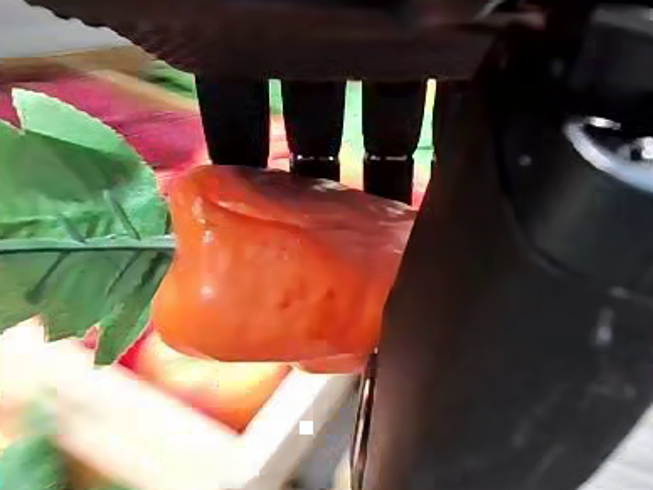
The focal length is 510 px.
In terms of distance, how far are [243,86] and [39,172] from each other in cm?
4.6

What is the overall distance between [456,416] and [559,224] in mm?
35

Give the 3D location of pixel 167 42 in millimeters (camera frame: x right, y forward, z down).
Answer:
(-22, 70, -28)

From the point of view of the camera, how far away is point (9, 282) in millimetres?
99

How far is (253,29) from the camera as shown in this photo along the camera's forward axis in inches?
2.38

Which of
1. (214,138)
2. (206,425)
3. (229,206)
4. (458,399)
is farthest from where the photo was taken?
(206,425)

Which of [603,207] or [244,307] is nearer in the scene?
[603,207]

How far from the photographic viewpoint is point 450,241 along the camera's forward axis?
63mm

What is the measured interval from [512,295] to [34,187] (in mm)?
89

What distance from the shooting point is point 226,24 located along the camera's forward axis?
59 mm

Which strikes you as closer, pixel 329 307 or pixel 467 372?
pixel 467 372

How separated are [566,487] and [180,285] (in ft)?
0.225

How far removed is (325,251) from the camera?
0.091m

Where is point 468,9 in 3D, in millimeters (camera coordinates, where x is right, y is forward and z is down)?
(15, 52, -25)

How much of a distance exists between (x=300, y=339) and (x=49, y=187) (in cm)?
5.7

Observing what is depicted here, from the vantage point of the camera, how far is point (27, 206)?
0.099 m

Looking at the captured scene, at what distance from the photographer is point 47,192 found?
101 mm

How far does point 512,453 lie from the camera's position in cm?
7.5

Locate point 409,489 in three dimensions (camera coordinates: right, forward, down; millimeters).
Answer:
(14, 88, 41)

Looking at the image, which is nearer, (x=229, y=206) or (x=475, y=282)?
(x=475, y=282)

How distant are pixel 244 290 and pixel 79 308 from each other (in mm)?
39

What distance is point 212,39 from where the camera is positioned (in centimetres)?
6.6

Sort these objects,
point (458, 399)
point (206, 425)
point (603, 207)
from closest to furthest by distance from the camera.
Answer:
point (603, 207), point (458, 399), point (206, 425)
